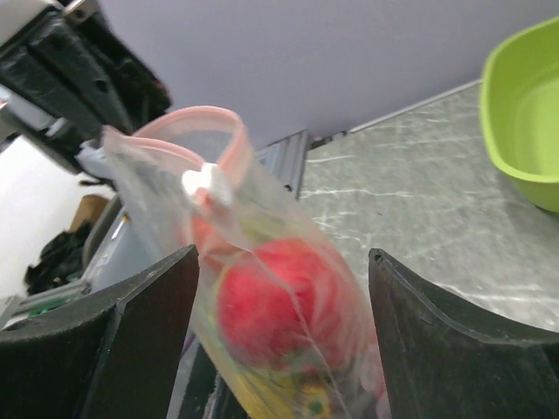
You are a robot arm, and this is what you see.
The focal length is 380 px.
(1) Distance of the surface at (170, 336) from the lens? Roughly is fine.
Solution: 12 cm.
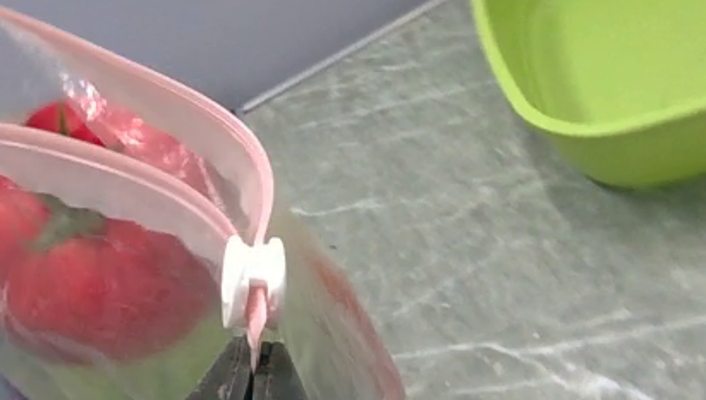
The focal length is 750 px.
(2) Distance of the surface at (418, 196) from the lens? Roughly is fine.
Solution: 55 cm.
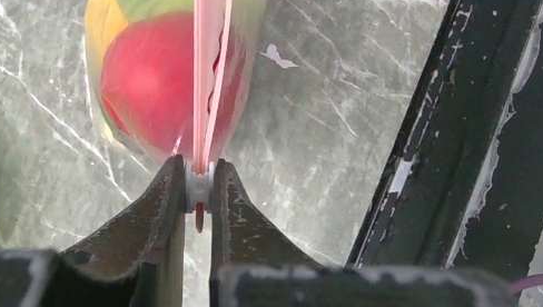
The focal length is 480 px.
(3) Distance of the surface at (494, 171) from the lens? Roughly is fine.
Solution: 41 cm.
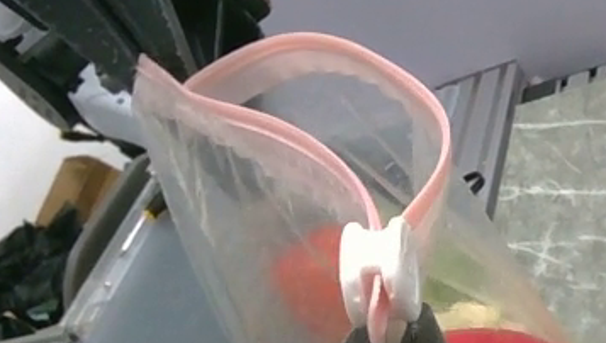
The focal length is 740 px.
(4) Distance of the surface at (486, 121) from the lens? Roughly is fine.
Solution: 69 cm.
